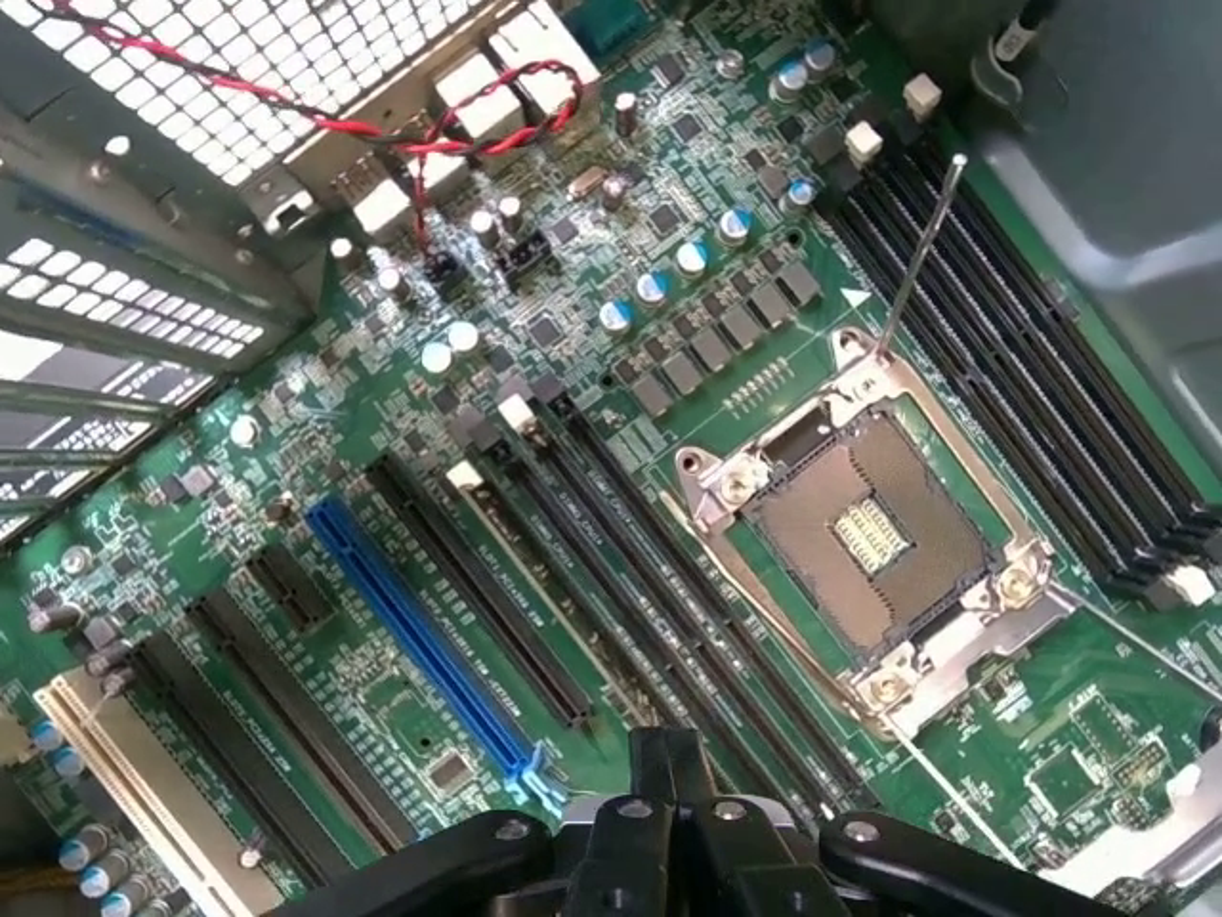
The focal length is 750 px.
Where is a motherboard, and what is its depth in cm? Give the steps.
Position in the image: (587, 472)
Opposite edges: (139, 459), (1198, 455)
Span in pixels = √((1198 − 139)² + (459 − 455)²) = 1059 px
Real span ≈ 30.4 cm
Depth = focal length × real span ÷ span in pixels = 750 × 30.4 ÷ 1059 = 21.5 cm
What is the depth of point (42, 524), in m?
0.211
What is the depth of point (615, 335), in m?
0.212
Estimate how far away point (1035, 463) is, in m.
0.210
